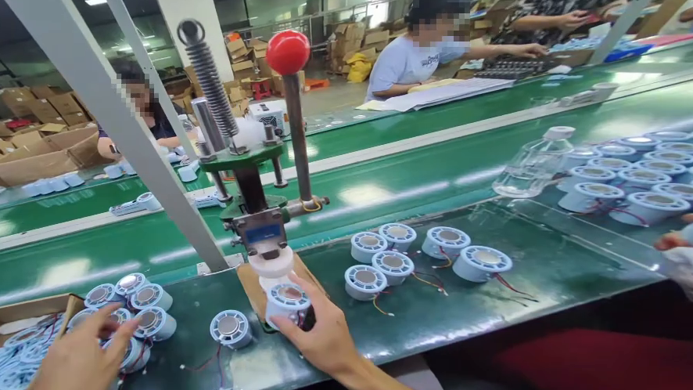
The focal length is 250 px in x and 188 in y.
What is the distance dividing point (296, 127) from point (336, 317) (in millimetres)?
292

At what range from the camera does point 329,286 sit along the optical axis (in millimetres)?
451

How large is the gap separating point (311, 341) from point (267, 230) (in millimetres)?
174

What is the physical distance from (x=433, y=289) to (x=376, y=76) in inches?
57.60

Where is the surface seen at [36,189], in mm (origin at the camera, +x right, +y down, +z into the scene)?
(-1249, -45, 640)

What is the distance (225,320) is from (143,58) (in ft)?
3.113

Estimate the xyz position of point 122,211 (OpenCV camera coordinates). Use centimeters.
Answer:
(-66.2, 6.5, 57.1)

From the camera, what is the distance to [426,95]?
1.385 metres

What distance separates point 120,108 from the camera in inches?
7.12

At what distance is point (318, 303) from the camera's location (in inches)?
12.19

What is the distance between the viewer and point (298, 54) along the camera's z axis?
20.0 centimetres

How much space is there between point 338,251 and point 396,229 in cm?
12.2

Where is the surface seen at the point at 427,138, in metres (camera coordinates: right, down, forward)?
(0.244, -0.248, 1.014)

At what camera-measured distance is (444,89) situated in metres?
1.451

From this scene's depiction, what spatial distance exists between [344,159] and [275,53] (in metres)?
0.666

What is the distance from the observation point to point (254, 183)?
0.216 m

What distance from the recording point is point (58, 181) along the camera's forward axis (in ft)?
2.220

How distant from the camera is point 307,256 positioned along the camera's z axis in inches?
19.95
